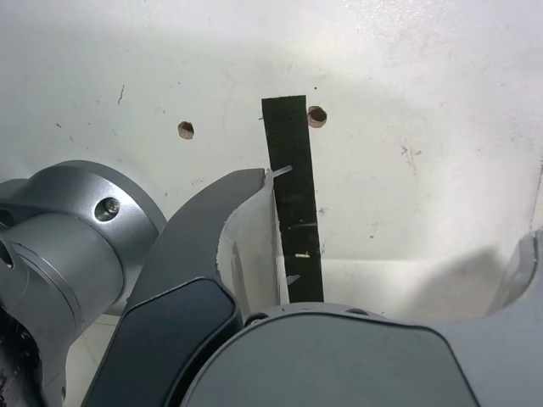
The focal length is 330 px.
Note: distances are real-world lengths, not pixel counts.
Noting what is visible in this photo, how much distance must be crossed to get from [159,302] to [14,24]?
18.3cm

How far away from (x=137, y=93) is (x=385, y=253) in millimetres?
149

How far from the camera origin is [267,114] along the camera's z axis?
153 millimetres

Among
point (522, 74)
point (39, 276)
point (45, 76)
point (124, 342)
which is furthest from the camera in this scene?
point (45, 76)

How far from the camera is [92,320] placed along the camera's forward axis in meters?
0.176

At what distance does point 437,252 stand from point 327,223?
0.178 ft

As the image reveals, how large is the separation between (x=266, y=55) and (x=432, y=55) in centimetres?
6.6

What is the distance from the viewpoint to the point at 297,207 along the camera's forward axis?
0.169 m

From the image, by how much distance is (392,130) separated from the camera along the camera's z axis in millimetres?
142

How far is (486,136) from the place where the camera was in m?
0.134

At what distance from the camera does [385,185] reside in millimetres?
152

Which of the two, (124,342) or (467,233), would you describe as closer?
(124,342)

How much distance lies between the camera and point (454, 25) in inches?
4.78

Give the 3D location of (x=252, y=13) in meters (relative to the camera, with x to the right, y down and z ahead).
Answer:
(-0.007, -0.080, 0.137)

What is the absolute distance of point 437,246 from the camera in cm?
15.8

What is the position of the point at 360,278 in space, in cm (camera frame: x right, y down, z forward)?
(4.9, 4.0, 17.7)

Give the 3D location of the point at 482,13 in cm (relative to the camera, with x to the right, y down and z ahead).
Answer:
(7.7, -6.8, 11.8)

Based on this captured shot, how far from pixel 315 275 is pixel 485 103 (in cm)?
11.3

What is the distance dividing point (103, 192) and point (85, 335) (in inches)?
5.92

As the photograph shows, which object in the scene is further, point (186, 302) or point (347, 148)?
point (347, 148)

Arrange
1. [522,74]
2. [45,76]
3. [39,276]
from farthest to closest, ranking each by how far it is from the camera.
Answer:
[45,76], [39,276], [522,74]

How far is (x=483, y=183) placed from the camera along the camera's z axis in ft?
0.464

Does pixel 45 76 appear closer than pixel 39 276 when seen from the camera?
No
